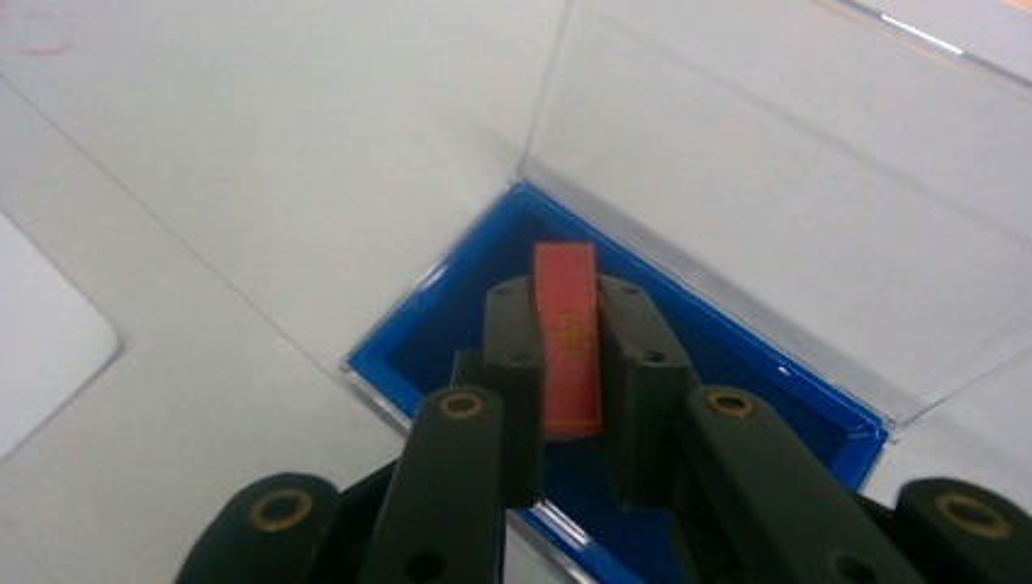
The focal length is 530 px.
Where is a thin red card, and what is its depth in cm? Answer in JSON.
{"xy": [568, 341], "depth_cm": 9.2}
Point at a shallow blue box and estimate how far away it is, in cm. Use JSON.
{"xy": [767, 366], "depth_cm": 15.3}
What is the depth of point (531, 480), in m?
0.079
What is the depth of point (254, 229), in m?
0.193
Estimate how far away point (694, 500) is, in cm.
6.9
